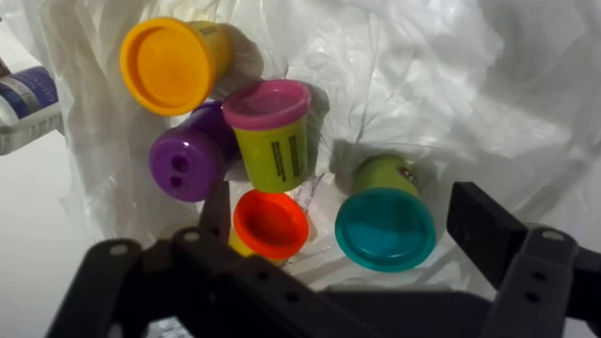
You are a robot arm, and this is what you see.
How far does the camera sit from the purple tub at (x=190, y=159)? 0.230 m.
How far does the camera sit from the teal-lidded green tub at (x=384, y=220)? 0.215 m.
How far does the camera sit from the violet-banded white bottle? 0.253 m.
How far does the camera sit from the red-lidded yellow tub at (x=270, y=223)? 0.272 m.
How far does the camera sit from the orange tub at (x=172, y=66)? 0.216 m.
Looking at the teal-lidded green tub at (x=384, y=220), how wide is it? 0.050 m.
